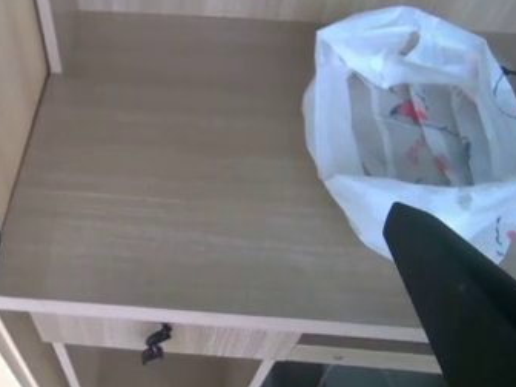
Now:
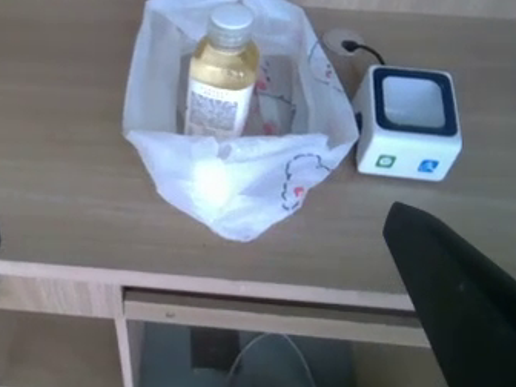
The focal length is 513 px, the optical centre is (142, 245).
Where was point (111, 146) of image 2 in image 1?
[285, 184]
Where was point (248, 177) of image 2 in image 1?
[480, 227]
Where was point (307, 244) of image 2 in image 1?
hidden
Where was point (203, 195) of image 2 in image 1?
hidden
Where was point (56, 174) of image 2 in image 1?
[231, 214]
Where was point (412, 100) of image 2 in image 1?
out of view
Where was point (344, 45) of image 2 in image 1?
hidden
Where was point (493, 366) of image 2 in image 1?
on the gripper
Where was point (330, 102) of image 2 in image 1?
out of view
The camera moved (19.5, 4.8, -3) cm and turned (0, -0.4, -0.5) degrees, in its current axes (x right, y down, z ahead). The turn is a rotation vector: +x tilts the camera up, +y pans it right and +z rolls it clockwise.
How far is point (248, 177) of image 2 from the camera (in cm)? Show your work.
Match in image 1: (480, 227)
Lens distortion: small
With the camera's turn undone = (480, 227) rotated by (0, 0.4, 0.5) degrees = (485, 230)
Disparity in x = 485 - 248 = 237 px
Pixels from centre = 485 - 142 = 343 px
Depth = (focal length · move right - pixels from centre · move ahead) / disparity = (513 · 19.5 - 343 · (-3)) / 237 = (10003.5 - (-1029)) / 237 = 11032.5 / 237 = 46.6 cm
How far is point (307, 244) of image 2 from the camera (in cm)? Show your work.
Match in image 1: hidden, so can't triangulate
Depth ≈ 52.6 cm
